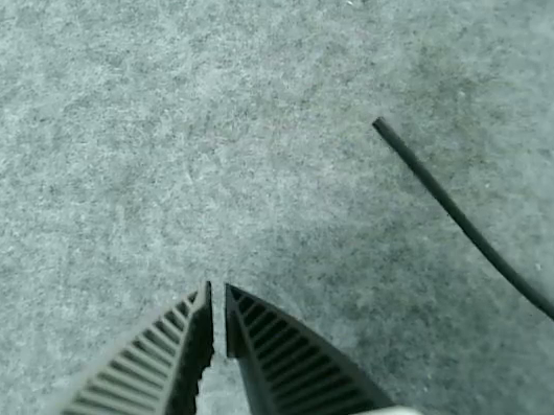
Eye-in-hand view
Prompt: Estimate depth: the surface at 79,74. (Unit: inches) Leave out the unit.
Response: 7.6

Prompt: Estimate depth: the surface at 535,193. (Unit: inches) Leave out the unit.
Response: 6.6

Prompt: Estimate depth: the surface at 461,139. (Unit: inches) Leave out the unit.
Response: 6.9

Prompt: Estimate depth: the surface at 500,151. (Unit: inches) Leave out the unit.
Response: 6.8

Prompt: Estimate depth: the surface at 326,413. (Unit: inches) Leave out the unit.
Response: 3.2

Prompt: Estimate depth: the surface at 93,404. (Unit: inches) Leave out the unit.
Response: 3.2

